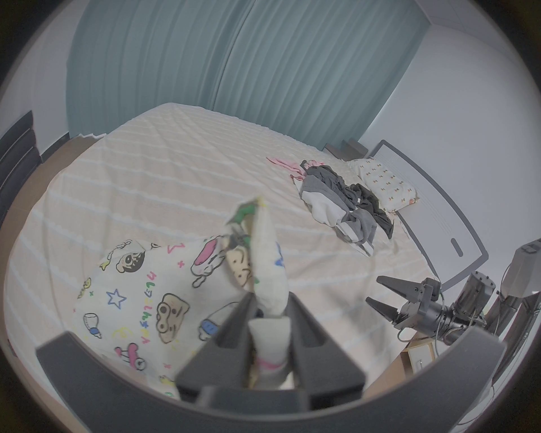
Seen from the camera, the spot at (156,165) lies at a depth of 34.2 centimeters.
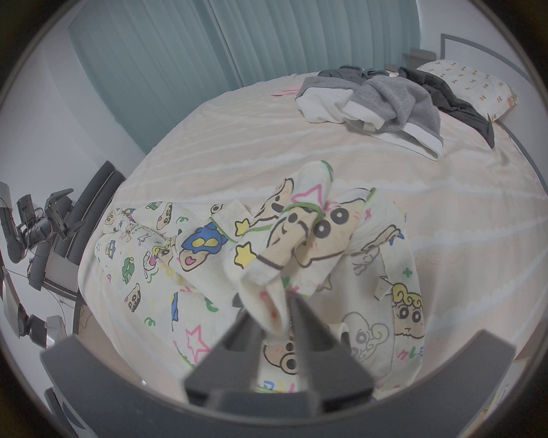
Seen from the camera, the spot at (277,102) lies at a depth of 41.0 centimeters.
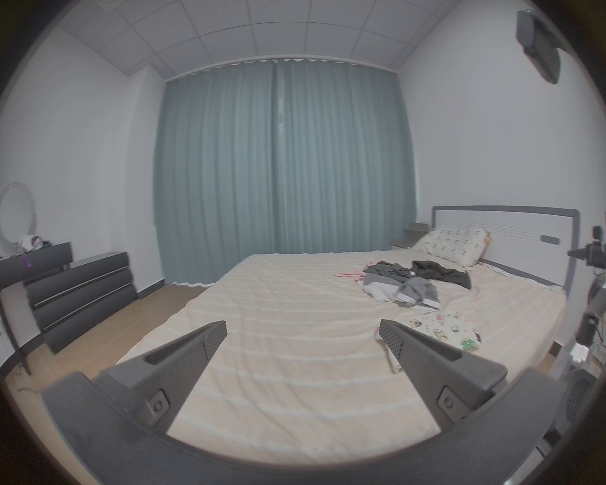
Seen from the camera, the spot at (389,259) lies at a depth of 122.9 centimeters.
